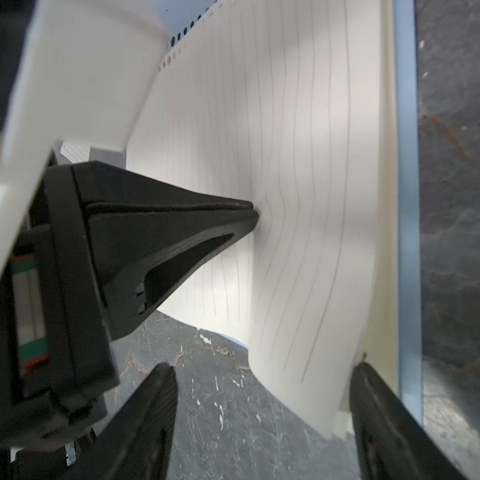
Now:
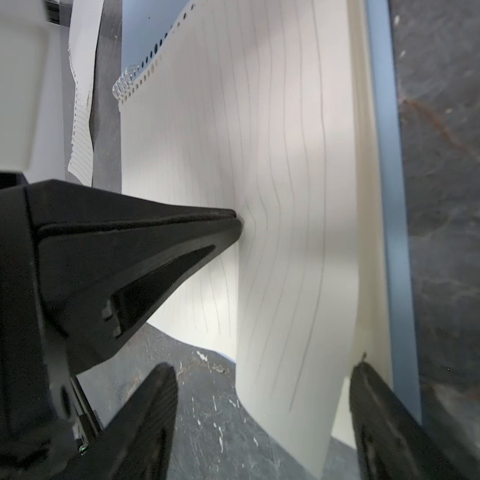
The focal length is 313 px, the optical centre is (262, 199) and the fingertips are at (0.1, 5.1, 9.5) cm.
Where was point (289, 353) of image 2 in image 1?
[301, 334]
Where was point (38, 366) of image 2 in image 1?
[99, 327]
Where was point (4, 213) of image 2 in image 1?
[55, 189]
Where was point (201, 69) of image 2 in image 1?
[224, 65]
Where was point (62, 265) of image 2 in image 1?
[110, 240]
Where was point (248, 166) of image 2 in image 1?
[268, 163]
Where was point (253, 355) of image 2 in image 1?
[266, 335]
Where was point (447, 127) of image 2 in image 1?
[461, 142]
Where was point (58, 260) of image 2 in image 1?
[107, 236]
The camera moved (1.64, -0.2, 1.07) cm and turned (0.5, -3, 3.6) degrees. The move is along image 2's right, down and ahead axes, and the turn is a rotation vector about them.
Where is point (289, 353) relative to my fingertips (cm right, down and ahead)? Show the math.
In image 1: (301, 334)
Lens distortion: small
With the camera's turn undone = (301, 334) rotated by (-0.5, 3, -3.6) degrees = (327, 335)
Shift in x = 327 − 289 = 38 px
Pixels from centre = 327 − 262 = 65 px
Depth = (focal length × move right − pixels from centre × move ahead) / shift = (313 × 1.64 − 65 × 1.07) / 38 = (513.32 − 69.55) / 38 = 443.77 / 38 = 11.7 cm
Right of the camera ≈ 1.0 cm
Down from the camera ≈ 5.4 cm
From the fingertips = (right, down, depth) − fingertips = (1.0, 5.4, 11.7) − (0.1, 5.1, 9.5) = (0.9, 0.3, 2.2) cm
Is that point where the fingertips would close? no
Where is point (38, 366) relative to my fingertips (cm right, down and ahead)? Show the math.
In image 1: (99, 327)
Lens distortion: small
With the camera's turn undone = (99, 327) rotated by (-0.5, 3, -3.6) degrees = (127, 336)
Shift in x = 127 − 38 = 89 px
Pixels from centre = 127 − 262 = -135 px
Depth = (focal length × move right − pixels from centre × move ahead) / shift = (313 × 1.64 − (-135) × 1.07) / 89 = (513.32 − (-144.45)) / 89 = 657.77 / 89 = 7.4 cm
Right of the camera ≈ -5.3 cm
Down from the camera ≈ 3.7 cm
From the fingertips = (right, down, depth) − fingertips = (-5.3, 3.7, 7.4) − (0.1, 5.1, 9.5) = (-5.4, -1.4, -2.1) cm
Is that point where the fingertips would close? no
